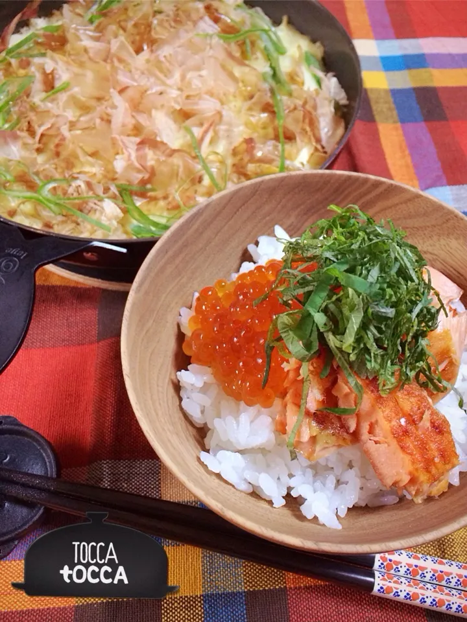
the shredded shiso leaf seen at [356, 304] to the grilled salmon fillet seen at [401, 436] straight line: 1.7 inches
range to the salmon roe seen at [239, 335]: 9.9 inches
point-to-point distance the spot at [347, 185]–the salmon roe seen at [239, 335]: 3.0 inches
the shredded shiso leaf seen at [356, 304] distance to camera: 9.1 inches
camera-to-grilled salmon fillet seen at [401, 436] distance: 9.1 inches
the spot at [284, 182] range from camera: 11.0 inches
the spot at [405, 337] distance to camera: 9.4 inches
